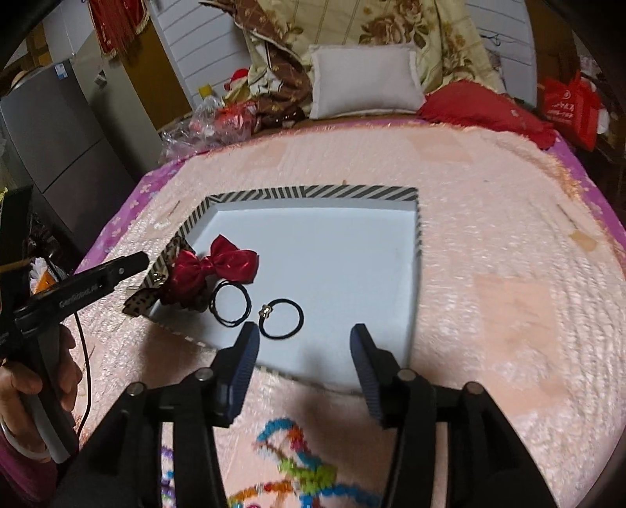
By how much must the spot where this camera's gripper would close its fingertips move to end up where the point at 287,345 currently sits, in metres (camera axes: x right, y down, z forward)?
(-0.014, 0.034, 0.081)

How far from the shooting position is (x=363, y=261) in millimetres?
244

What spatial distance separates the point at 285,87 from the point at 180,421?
96.5cm

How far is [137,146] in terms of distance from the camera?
4.048 ft

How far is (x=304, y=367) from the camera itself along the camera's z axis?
0.632 feet

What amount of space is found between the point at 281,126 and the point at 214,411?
898 millimetres

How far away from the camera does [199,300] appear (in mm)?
257

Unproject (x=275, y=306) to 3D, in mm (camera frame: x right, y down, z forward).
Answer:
(-27, 40, 240)

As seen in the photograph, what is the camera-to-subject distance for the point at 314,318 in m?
0.22

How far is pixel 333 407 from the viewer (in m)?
0.17

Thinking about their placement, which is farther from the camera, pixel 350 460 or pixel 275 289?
pixel 275 289

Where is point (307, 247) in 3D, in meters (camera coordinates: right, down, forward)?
(0.006, -0.023, 0.278)

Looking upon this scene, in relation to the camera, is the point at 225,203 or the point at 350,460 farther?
the point at 225,203

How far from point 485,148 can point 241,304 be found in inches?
19.76

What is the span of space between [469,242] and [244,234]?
29.2 cm

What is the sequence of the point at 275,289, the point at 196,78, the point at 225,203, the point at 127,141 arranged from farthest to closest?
1. the point at 127,141
2. the point at 196,78
3. the point at 225,203
4. the point at 275,289

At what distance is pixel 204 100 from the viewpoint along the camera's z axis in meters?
0.80

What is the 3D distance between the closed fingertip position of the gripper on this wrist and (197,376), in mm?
68

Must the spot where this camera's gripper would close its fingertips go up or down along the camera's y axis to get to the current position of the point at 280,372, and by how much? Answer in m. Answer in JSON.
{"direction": "down", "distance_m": 0.055}

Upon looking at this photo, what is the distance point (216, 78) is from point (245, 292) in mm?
1182

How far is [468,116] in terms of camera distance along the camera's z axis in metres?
0.39

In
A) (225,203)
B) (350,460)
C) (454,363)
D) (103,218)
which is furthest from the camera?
(103,218)

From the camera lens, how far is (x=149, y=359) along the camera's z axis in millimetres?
240

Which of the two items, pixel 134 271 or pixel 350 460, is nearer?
pixel 350 460

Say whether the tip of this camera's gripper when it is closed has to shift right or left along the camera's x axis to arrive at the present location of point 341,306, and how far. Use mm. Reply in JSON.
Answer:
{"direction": "right", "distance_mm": 36}

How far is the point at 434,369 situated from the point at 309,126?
79.3 cm

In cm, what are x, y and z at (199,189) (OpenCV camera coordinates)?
(-24.2, -18.4, 50.7)
